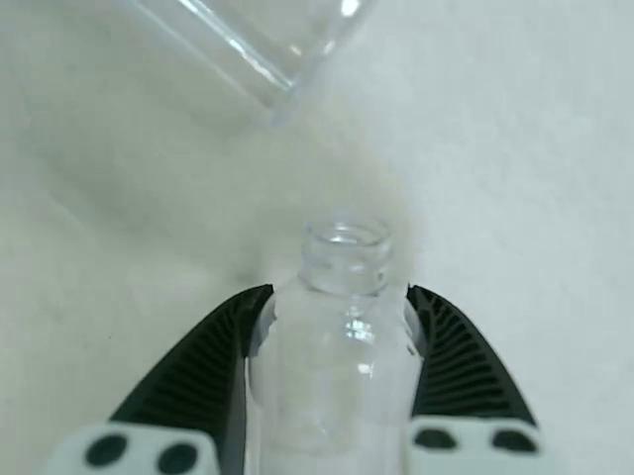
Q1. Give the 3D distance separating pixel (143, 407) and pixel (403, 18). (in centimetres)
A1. ~9.6 cm

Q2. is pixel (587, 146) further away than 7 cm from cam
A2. yep

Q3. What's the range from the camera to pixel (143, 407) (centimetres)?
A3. ~8.2 cm

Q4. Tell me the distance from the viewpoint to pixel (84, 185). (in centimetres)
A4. ~11.6 cm

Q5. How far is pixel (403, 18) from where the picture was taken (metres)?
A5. ~0.099 m

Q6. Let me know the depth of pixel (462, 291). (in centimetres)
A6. ~12.6 cm

